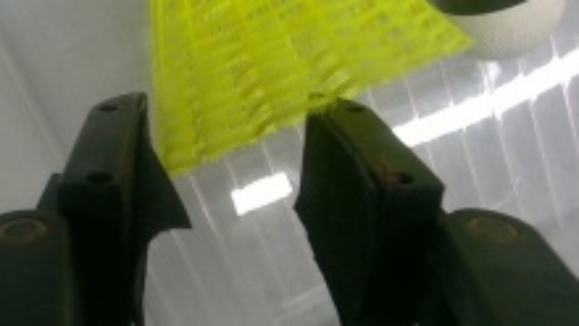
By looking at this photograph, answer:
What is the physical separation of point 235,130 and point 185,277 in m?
0.059

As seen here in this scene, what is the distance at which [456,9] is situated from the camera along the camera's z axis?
0.439ft

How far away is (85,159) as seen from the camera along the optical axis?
0.085 meters

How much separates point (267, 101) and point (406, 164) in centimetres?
3.4

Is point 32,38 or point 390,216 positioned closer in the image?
point 390,216

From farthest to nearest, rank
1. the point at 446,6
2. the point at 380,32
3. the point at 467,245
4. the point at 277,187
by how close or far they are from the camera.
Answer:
1. the point at 277,187
2. the point at 446,6
3. the point at 380,32
4. the point at 467,245

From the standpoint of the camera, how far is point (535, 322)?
0.219 ft

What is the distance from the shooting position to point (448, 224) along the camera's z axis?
0.084 meters

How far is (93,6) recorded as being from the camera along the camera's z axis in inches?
5.25

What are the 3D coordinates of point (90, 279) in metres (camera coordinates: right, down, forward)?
(-0.029, 0.017, 0.080)

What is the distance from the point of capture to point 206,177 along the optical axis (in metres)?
0.152

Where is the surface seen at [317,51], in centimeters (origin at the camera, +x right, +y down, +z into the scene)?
(0.5, -2.2, 11.6)

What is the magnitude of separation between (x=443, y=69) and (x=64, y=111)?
0.332ft

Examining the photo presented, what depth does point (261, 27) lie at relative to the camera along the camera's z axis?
0.382 ft

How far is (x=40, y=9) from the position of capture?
0.130 meters

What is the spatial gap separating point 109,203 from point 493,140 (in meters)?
0.126

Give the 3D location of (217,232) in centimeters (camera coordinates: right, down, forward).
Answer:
(-2.0, 1.9, 15.6)

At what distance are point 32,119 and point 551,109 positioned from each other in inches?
5.62

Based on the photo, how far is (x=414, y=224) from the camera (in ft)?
0.281

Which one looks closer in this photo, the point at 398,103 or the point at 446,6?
the point at 446,6

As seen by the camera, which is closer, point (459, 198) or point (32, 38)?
point (32, 38)

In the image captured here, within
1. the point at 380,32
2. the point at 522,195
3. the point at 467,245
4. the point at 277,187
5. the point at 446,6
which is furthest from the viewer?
the point at 522,195

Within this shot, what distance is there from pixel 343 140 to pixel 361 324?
0.097 ft
